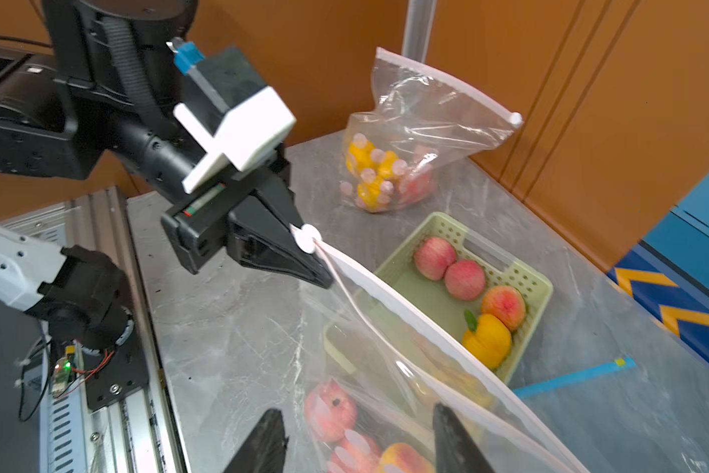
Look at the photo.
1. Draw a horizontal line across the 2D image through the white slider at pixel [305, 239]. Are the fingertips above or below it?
below
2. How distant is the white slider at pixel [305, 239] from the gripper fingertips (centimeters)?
13.9 cm
